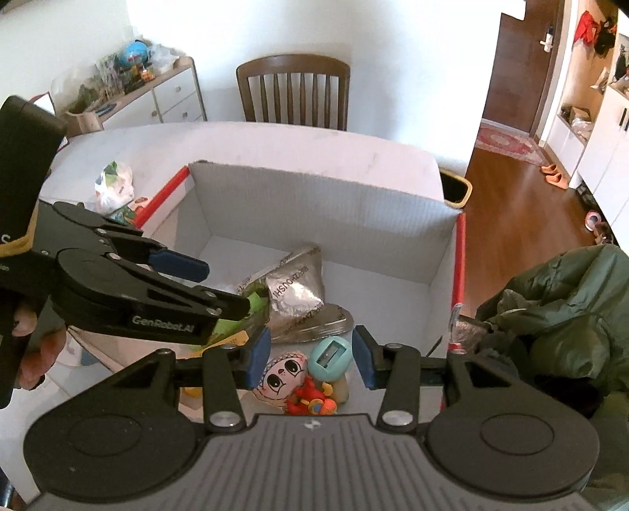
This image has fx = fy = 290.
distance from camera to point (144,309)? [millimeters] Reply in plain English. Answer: Point (144,309) lies at roughly 111 millimeters from the camera.
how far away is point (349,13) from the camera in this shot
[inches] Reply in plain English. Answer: Relative to the camera, point (349,13) sits at a depth of 31.7 inches.
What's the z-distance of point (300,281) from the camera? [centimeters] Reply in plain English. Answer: Point (300,281) sits 26.7 centimeters from the camera.
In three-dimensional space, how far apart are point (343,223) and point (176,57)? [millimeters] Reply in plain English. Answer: Straight-line distance, point (343,223) to point (176,57): 1332 millimeters.
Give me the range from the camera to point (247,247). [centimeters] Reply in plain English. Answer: The camera is separated from point (247,247) by 35.0 centimeters.
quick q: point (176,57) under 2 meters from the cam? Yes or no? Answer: yes
